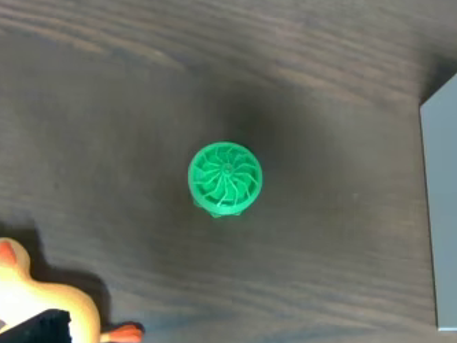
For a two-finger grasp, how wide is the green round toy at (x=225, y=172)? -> 2.0 in
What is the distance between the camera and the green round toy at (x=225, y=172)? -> 12.1 in
